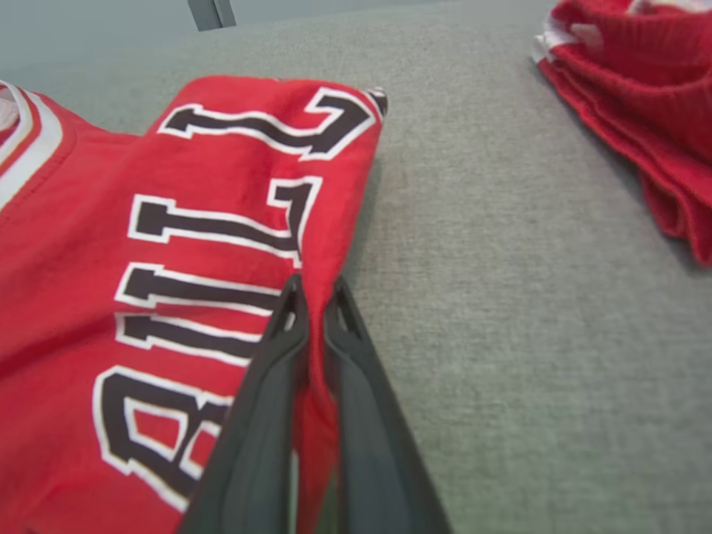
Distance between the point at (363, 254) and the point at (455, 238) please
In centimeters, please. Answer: 3.4 cm
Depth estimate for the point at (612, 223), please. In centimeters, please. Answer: 13.6 cm
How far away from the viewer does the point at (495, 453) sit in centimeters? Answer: 9.8 cm
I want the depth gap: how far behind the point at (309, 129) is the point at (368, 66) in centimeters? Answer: 10.0 cm
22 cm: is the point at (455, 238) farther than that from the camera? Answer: No
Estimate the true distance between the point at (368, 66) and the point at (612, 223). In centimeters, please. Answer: 15.1 cm
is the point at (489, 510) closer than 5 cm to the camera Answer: No
